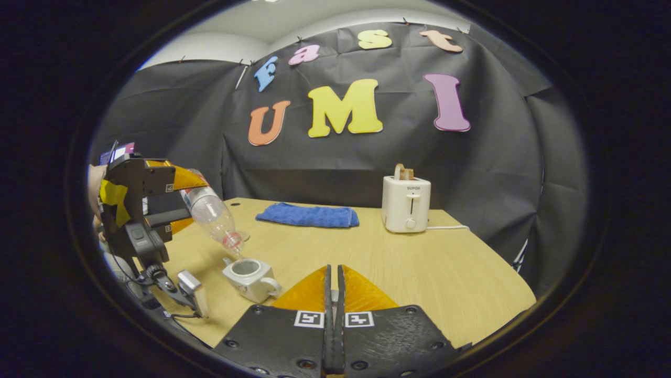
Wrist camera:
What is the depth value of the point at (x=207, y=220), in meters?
0.193 m.
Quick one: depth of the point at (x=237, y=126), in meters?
1.091 m.
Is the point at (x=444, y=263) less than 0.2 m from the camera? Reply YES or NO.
NO.
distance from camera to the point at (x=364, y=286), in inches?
4.1 in.
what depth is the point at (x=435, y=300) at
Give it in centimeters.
19.1 cm.
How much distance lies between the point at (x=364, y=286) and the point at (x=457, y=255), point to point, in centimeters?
34.3 cm.
